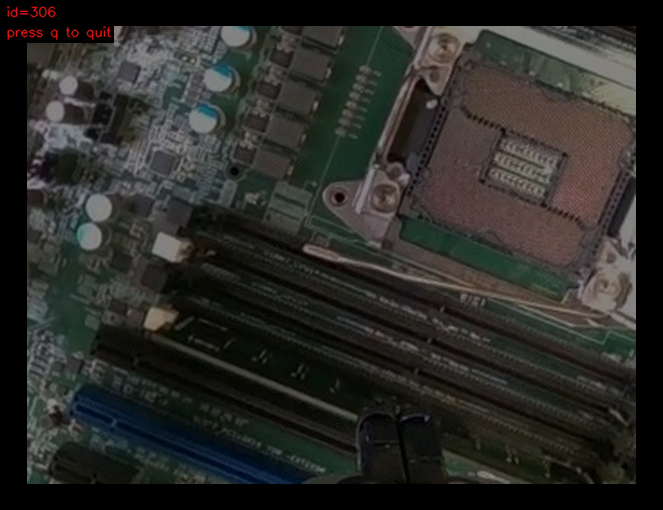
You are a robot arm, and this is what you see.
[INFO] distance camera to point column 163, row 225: 0.214 m
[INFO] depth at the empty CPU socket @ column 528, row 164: 0.206 m
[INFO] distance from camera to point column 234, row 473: 0.218 m
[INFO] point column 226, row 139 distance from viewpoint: 0.213 m
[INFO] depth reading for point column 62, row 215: 0.221 m
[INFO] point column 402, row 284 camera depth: 0.213 m
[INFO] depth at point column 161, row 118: 0.214 m
